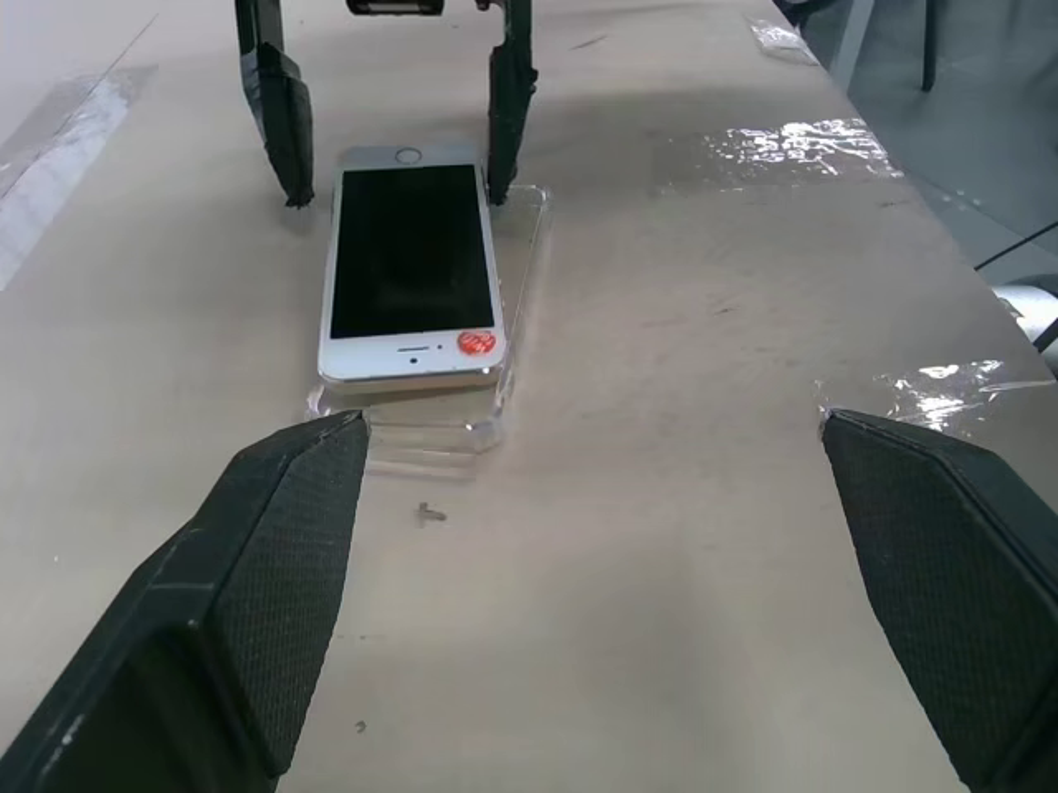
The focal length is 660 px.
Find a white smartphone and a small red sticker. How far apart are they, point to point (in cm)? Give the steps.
White smartphone: at (414, 318), depth: about 19.4 cm
Small red sticker: at (475, 342), depth: about 18.7 cm
Gap in the image plane: about 2.0 cm
Depth gap = 19.4 - 18.7 = 0.7 cm
Distance = sqrt(gap in the image plane^2 + depth gap^2) = sqrt(2.0^2 + 0.7^2) = 2.1 cm
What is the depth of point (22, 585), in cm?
15.3
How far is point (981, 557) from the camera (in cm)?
6.6
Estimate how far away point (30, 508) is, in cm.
16.7
